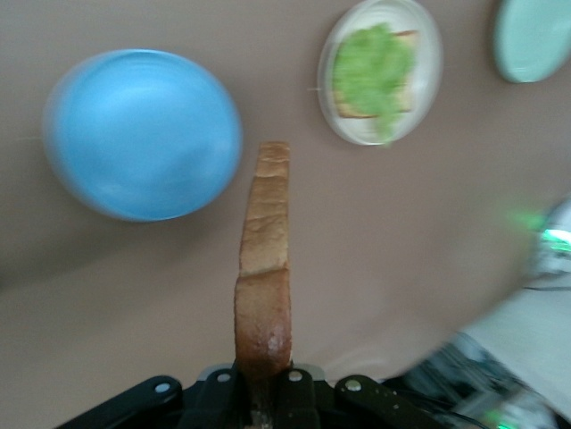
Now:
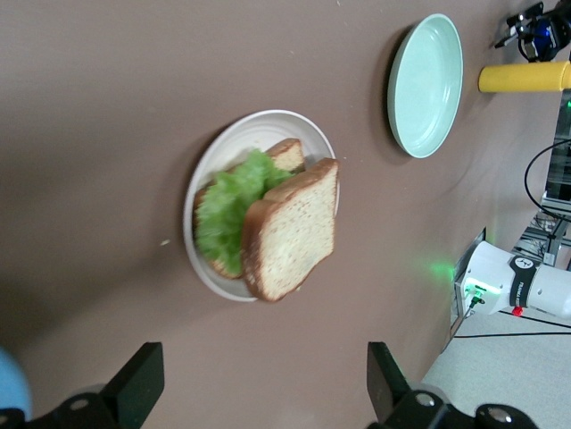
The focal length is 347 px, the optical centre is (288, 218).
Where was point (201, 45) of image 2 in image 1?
out of view
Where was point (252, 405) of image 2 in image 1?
[343, 240]
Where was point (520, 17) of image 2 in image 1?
out of view
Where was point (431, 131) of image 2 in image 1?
[542, 59]
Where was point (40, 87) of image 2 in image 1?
out of view
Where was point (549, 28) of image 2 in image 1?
out of view
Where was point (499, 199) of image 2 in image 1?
out of view
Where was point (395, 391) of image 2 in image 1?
on the gripper
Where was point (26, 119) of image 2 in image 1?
out of view
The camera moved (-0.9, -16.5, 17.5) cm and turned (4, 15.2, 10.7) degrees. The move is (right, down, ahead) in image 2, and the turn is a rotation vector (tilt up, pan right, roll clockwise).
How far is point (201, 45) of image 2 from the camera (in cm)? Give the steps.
Match in image 1: out of view, so can't triangulate
Estimated depth ≈ 29.1 cm
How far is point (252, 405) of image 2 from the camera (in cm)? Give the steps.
Match in image 1: (343, 240)
Lens distortion: small
With the camera's turn undone = (343, 240) rotated by (-4, -15.2, -10.7) degrees = (256, 262)
Disparity in y = 262 − 405 = -143 px
Pixels from centre = 262 − 218 = 44 px
Depth = (focal length × move down − pixels from centre × move ahead) ÷ disparity = (347 × (-16.5) − 44 × 17.5) ÷ (-143) = (-5725.5 − 770) ÷ (-143) = -6495.5 ÷ (-143) = 45.4 cm
